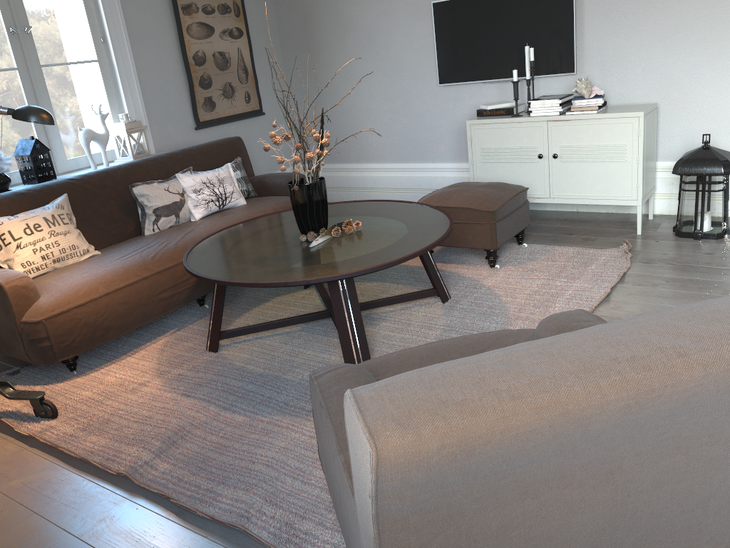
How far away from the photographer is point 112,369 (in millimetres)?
3020

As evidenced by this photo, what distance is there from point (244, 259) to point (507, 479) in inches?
79.4

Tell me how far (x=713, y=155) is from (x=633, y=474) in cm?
310

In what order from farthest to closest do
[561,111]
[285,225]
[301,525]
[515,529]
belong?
[561,111] → [285,225] → [301,525] → [515,529]

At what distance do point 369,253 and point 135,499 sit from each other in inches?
50.5

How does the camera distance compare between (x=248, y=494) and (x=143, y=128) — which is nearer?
(x=248, y=494)

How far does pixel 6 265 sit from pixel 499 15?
11.5 feet

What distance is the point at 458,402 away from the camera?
37.7 inches

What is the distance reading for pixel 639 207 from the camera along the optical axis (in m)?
3.91

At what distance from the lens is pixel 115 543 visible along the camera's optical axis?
191cm

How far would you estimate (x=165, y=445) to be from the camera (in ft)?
7.57

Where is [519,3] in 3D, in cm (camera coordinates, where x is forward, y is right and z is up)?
(436, 107, 183)

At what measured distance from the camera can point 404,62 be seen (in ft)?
16.6

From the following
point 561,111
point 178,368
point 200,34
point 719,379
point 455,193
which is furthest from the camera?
point 200,34

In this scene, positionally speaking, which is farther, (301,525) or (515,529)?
(301,525)

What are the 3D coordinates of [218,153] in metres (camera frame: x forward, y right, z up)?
(4.43, -1.03, 0.81)

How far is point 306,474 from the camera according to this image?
2077 millimetres

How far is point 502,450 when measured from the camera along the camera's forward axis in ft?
3.14

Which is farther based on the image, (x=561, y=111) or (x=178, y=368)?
(x=561, y=111)

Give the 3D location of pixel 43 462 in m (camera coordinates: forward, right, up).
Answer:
(2.38, -1.21, -0.72)

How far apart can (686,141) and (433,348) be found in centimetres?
311

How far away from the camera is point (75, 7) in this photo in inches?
164

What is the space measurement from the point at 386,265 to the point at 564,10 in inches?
107
